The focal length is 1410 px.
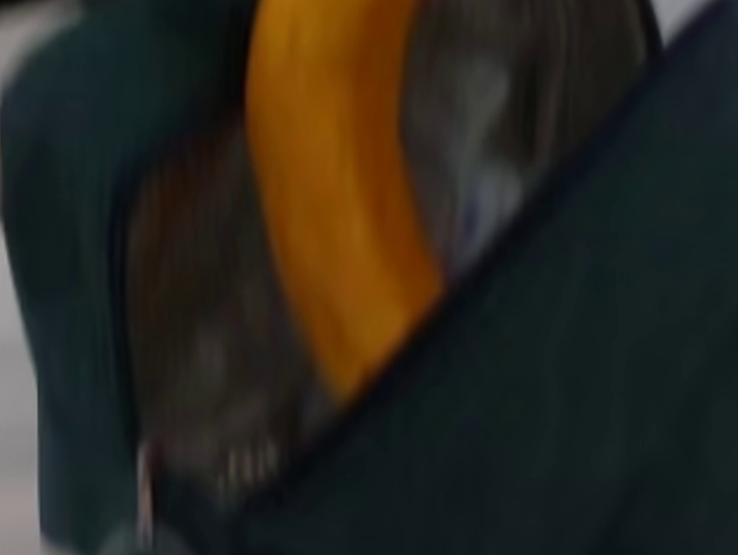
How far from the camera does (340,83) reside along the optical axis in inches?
13.47

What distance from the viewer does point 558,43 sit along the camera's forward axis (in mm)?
409

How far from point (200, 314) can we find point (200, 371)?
0.019 m

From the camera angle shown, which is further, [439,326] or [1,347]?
[1,347]

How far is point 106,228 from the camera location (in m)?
0.330

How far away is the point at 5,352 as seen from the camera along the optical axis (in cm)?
63.9

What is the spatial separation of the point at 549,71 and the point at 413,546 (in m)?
0.178

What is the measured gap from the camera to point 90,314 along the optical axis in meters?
0.340

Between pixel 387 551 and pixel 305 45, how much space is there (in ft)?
0.418

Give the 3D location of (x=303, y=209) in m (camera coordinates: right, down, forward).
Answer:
(-0.016, -0.017, 0.344)

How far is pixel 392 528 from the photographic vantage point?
277 millimetres

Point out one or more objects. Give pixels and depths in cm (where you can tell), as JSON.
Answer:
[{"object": "bag", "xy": [593, 392]}, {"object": "banana", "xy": [347, 134], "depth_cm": 34.3}]

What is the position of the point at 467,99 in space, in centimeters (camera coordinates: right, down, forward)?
(2.7, -4.9, 39.7)

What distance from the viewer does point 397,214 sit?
0.347 meters

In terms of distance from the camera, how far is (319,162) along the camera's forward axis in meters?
0.342

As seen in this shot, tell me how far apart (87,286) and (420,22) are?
11.2cm
